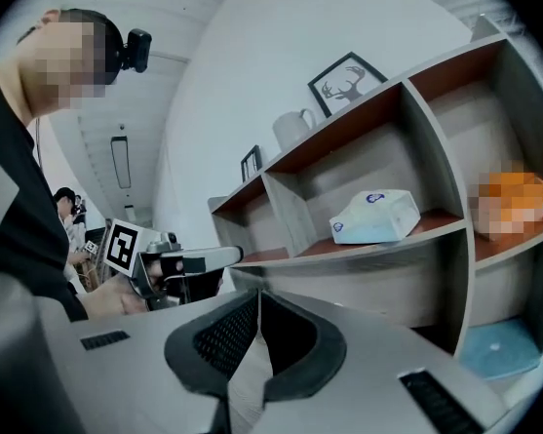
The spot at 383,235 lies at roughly 18 centimeters from the camera.
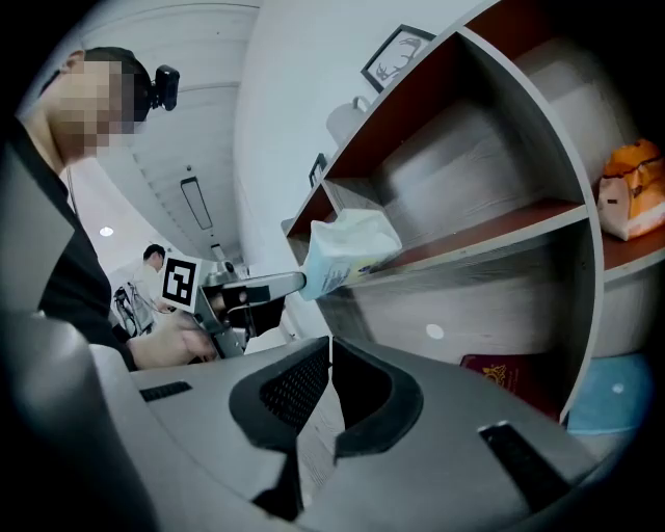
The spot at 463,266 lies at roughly 25 centimeters from the camera.
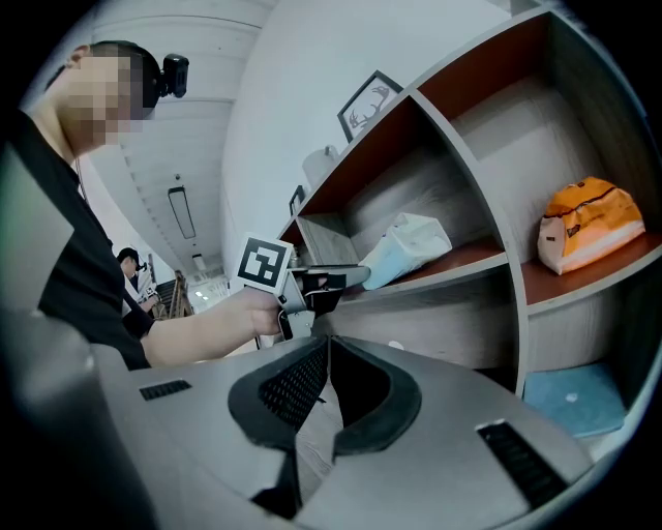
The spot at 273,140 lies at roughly 57 centimeters from the camera.
